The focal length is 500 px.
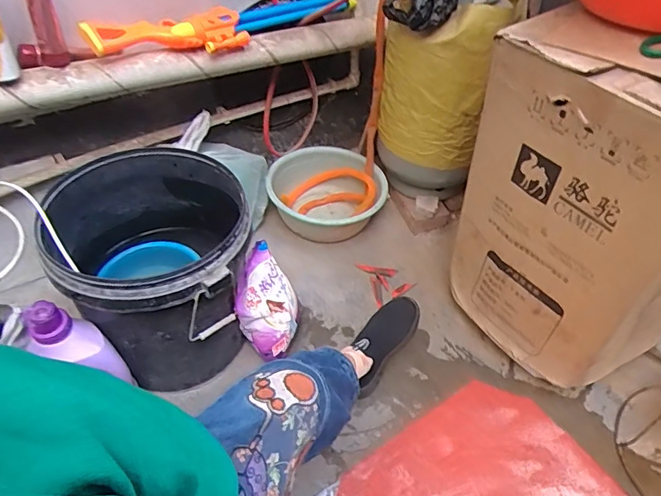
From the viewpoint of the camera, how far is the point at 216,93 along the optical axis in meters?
1.192

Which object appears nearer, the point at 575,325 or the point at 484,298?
the point at 575,325

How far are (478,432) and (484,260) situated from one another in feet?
1.198

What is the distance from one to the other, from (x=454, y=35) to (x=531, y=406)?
2.742 ft

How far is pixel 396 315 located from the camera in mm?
1069

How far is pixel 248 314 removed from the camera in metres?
1.020

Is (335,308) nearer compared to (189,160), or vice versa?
(189,160)

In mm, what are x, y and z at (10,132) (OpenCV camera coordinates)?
(-678, -245, 1049)

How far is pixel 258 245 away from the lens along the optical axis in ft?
3.540

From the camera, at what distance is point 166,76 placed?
105.1 centimetres

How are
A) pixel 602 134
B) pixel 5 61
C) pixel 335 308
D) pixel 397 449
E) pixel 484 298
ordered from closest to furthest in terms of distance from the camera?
pixel 602 134 → pixel 5 61 → pixel 397 449 → pixel 484 298 → pixel 335 308

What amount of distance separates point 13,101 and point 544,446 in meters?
1.232

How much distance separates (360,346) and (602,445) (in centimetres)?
55.6

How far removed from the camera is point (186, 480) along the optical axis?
0.905 feet

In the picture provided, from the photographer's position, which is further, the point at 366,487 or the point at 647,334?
the point at 647,334

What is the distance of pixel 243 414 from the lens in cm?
60.5

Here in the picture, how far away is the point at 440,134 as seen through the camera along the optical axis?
4.190ft

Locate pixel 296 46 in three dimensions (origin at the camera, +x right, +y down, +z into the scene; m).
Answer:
(-0.083, -0.490, 1.204)

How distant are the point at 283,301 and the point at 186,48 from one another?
57.3cm

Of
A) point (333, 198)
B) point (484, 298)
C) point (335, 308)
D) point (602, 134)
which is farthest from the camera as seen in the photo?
point (333, 198)

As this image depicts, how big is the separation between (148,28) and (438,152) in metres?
0.755

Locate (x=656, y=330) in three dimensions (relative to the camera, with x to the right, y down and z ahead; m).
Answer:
(0.702, 0.178, 1.067)

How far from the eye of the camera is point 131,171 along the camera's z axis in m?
1.002
